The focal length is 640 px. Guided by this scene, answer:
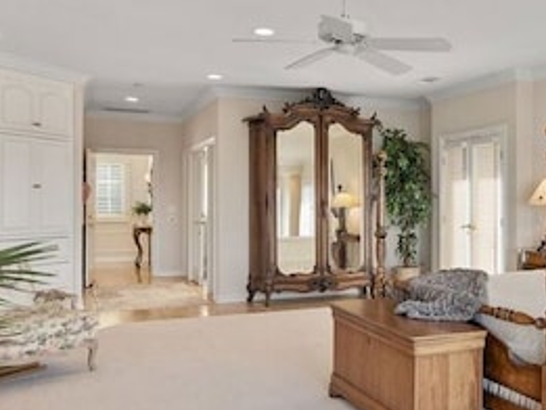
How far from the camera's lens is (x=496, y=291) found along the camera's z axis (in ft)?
12.4

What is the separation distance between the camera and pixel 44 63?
6.74 metres

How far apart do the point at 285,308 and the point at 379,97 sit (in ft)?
9.58

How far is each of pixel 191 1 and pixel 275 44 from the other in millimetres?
1192

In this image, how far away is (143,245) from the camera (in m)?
11.9

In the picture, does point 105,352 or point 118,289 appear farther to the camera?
point 118,289

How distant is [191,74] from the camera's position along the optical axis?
694 centimetres

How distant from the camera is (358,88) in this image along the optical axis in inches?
297

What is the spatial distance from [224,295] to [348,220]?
1.70m

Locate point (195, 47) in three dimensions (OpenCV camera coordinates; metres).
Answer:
(-0.62, -1.37, 5.70)

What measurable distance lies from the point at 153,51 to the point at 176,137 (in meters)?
4.62

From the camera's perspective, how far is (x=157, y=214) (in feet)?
34.5

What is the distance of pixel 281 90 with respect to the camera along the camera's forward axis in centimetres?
787

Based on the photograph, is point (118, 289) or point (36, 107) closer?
point (36, 107)

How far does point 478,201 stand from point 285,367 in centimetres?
336

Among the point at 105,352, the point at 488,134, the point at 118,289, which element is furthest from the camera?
the point at 118,289

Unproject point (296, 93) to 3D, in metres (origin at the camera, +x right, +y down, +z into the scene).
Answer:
(0.32, -1.38, 7.88)

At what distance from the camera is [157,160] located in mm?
10406

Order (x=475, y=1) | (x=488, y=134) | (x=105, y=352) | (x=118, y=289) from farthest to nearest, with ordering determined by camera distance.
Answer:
(x=118, y=289) → (x=488, y=134) → (x=105, y=352) → (x=475, y=1)

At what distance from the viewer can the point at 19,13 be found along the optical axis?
16.4 feet

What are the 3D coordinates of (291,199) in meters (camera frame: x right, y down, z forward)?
(0.26, -0.07, 7.61)

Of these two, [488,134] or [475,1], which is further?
[488,134]

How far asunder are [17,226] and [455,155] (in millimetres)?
4665
